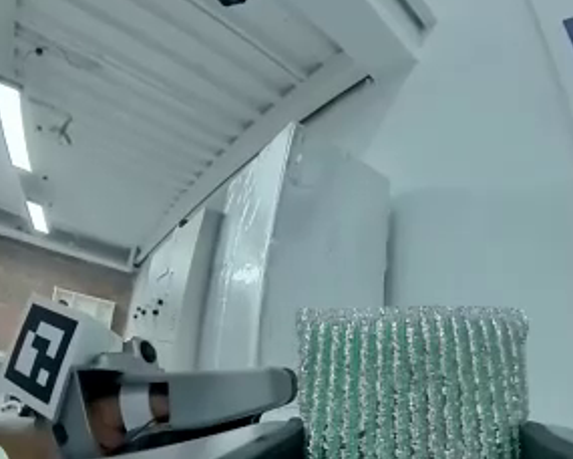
Point (298,244) appears at a camera distance of 70 centimetres.
From point (244,256) to point (423,109) it is 84 centimetres.
The Euclidean distance from point (389,55) to point (330,345) measures 146 centimetres.
In camera coordinates, point (330,345) has a depth of 9 centimetres.
Point (569,381) is at a depth of 37 centimetres.
Point (569,381) and point (173,252) are 136 centimetres apart.
Of point (423,109) and point (389,55), nearest the camera position is point (423,109).
Along the camera's viewing axis, point (173,252) is 127 centimetres out.
